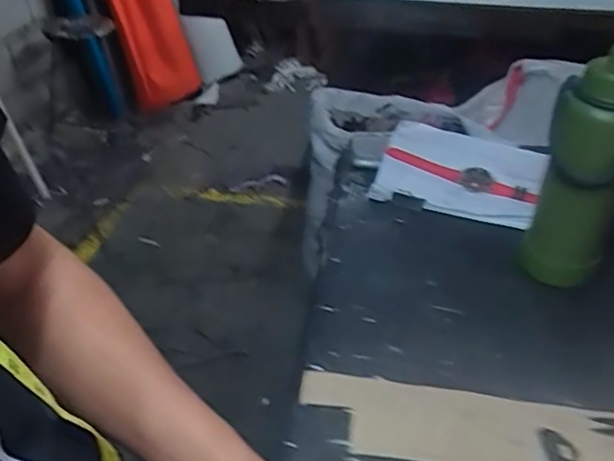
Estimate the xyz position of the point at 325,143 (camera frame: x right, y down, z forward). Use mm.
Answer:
(37, -180, 1170)

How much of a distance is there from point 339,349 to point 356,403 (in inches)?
2.88

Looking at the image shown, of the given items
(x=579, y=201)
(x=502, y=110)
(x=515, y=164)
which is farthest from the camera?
(x=502, y=110)

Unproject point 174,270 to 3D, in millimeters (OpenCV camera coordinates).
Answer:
(-555, 167, 2383)

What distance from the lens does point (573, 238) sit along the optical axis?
0.673 metres

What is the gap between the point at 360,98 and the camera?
1271mm

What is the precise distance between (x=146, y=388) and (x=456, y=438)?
303 millimetres

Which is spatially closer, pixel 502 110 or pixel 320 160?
pixel 320 160

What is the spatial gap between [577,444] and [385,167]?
540mm

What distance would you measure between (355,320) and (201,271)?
1721mm

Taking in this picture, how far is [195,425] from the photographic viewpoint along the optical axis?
407 millimetres

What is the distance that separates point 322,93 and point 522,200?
0.578 metres

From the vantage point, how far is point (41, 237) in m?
0.403

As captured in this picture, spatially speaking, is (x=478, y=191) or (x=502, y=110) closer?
(x=478, y=191)

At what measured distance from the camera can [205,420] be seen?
0.410 m

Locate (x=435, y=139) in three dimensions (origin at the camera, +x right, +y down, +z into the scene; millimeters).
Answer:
(228, -162, 1004)

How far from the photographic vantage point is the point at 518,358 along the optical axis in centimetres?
65.1

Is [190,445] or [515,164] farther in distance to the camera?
[515,164]

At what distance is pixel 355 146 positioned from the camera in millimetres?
1039

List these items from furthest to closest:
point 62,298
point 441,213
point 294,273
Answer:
1. point 294,273
2. point 441,213
3. point 62,298

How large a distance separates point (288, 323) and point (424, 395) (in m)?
1.514

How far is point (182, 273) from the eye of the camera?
7.758ft

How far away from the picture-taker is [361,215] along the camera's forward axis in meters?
0.882
